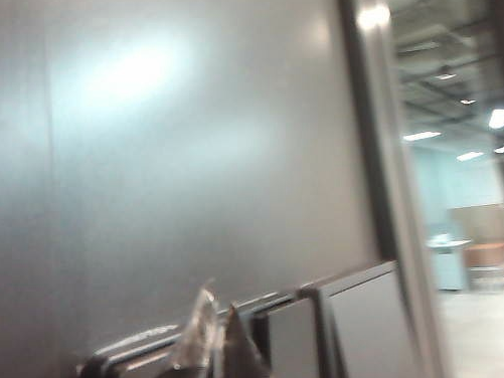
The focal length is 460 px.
Operator: What's the camera's distance to the plates @ (x=360, y=326), in cm?
Robot: 20.1
Operator: Tell me how to nudge the arm so it's aiming right at the plates @ (x=360, y=326). In cm, please. Count right and down as positive.
Robot: (5.2, 9.0)
